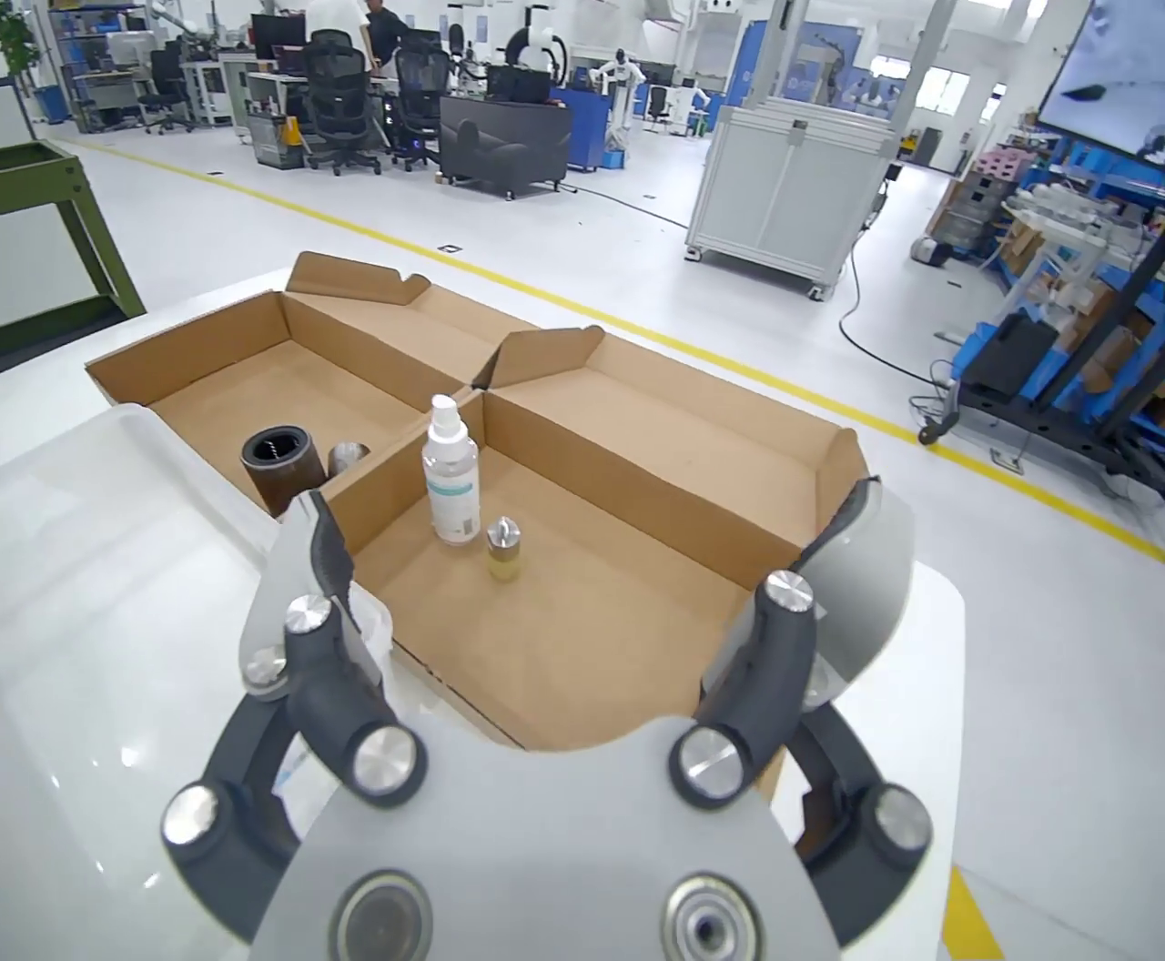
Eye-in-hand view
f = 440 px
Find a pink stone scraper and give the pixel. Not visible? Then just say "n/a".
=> n/a
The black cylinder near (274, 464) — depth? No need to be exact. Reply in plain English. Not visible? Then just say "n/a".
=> The black cylinder near (274, 464) appears at a camera distance of 32 cm.
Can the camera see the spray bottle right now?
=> yes
